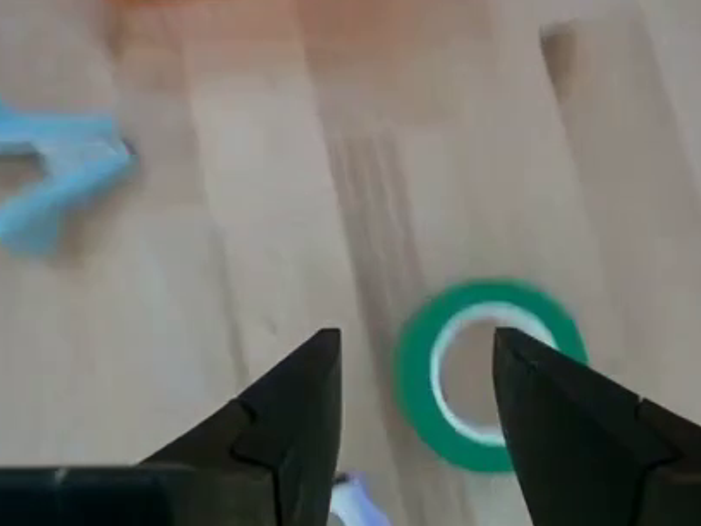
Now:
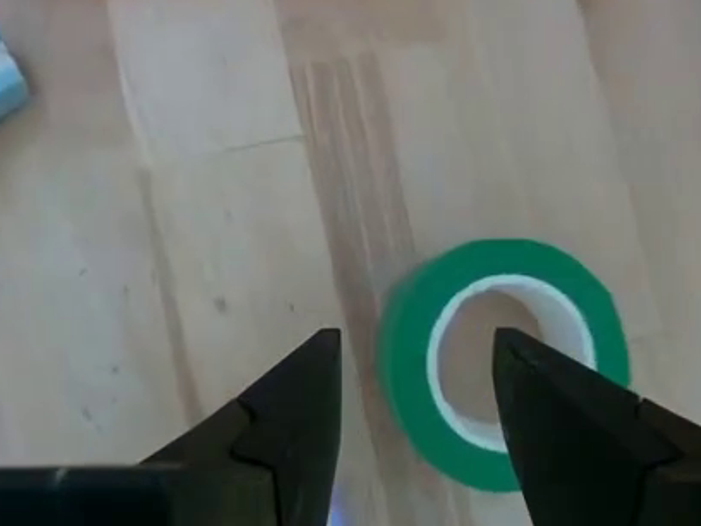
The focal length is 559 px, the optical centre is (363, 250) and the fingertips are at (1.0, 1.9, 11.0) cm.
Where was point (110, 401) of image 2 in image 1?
[185, 405]
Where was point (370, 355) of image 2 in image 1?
[388, 370]
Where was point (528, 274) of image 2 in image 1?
[512, 302]
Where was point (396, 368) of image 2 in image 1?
[407, 376]
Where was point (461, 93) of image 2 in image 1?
[461, 163]
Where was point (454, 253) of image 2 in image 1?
[456, 287]
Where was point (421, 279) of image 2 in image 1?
[429, 307]
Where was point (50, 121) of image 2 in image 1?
[148, 187]
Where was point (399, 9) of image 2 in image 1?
[412, 98]
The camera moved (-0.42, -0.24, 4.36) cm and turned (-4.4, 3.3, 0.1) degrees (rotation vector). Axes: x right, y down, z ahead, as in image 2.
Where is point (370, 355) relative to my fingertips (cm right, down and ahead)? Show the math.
Same point in image 1: (388, 370)
Lens distortion: small
With the camera's turn undone = (388, 370) rotated by (4.4, -3.3, -0.1) degrees = (356, 326)
Parallax in y = 326 - 355 = -29 px
Pixels from centre = 326 - 250 = 76 px
Depth = (focal length * move down - pixels from centre * move ahead) / parallax = (559 * (-0.24) - 76 * 4.36) / (-29) = (-134.16 - 331.36) / (-29) = -465.52 / (-29) = 16.1 cm
Right of the camera = (x - centre x) * depth / focal length = (370 - 363) * 16.1 / 559 = 0.2 cm
Down from the camera = (y - centre y) * depth / focal length = (355 - 250) * 16.1 / 559 = 3.0 cm
From the fingertips = (right, down, depth) - fingertips = (0.2, 3.0, 16.1) - (1.0, 1.9, 11.0) = (-0.8, 1.1, 5.1) cm
Is that point where the fingertips would close? no
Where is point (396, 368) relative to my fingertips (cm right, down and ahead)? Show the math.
Same point in image 1: (407, 376)
Lens distortion: small
With the camera's turn undone = (407, 376) rotated by (4.4, -3.3, -0.1) degrees = (374, 331)
Parallax in y = 331 - 368 = -37 px
Pixels from centre = 331 - 250 = 81 px
Depth = (focal length * move down - pixels from centre * move ahead) / parallax = (559 * (-0.24) - 81 * 4.36) / (-37) = (-134.16 - 353.16) / (-37) = -487.32 / (-37) = 13.2 cm
Right of the camera = (x - centre x) * depth / focal length = (396 - 363) * 13.2 / 559 = 0.8 cm
Down from the camera = (y - centre y) * depth / focal length = (368 - 250) * 13.2 / 559 = 2.8 cm
From the fingertips = (right, down, depth) - fingertips = (0.8, 2.8, 13.2) - (1.0, 1.9, 11.0) = (-0.2, 0.9, 2.2) cm
Is that point where the fingertips would close? no
